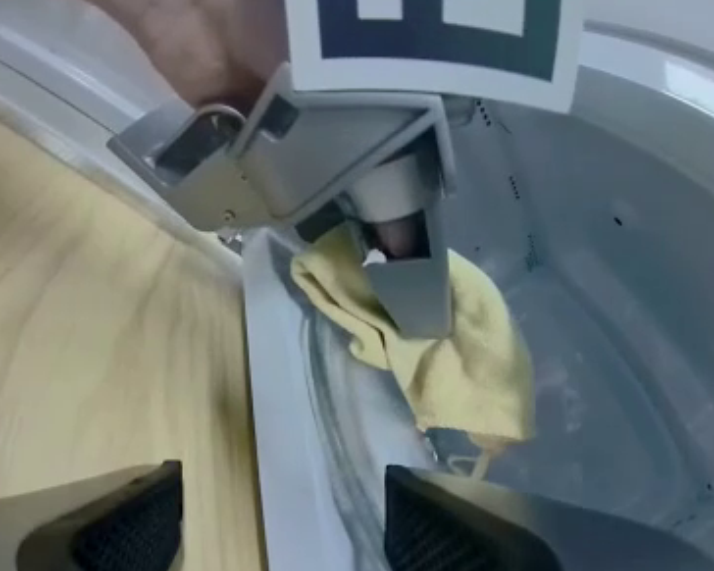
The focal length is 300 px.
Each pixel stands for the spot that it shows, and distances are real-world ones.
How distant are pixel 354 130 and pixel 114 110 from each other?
0.18 meters

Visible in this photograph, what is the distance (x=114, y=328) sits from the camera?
105 millimetres

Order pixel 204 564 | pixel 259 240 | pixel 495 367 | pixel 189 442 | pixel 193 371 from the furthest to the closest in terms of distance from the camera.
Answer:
pixel 259 240 > pixel 495 367 > pixel 193 371 > pixel 189 442 > pixel 204 564

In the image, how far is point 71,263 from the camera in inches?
4.04

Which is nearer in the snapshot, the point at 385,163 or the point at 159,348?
the point at 385,163

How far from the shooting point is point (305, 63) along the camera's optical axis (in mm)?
70

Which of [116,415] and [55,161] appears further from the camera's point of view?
[55,161]

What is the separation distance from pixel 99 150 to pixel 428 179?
0.21m

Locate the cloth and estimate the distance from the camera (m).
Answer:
(454, 338), 0.167 m

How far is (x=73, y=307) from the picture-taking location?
91 mm

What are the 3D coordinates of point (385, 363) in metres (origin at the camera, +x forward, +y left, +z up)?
(0.174, -0.018, -0.045)

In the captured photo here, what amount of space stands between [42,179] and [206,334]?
14.7 centimetres

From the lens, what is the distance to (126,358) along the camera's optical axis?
0.333 feet

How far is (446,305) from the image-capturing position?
14.4cm

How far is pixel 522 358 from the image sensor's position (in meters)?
0.16

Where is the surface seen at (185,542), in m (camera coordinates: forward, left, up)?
(0.072, 0.056, -0.094)

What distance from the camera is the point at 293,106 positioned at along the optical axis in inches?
3.12

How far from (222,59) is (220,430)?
6.56 inches
